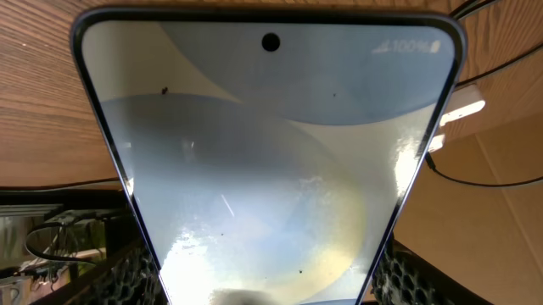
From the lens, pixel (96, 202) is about 15 in away.
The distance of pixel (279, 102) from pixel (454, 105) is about 15 in.
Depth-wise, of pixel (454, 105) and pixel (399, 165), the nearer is pixel (399, 165).
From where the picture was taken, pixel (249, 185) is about 3 in away.
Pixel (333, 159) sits 3 in from the camera.
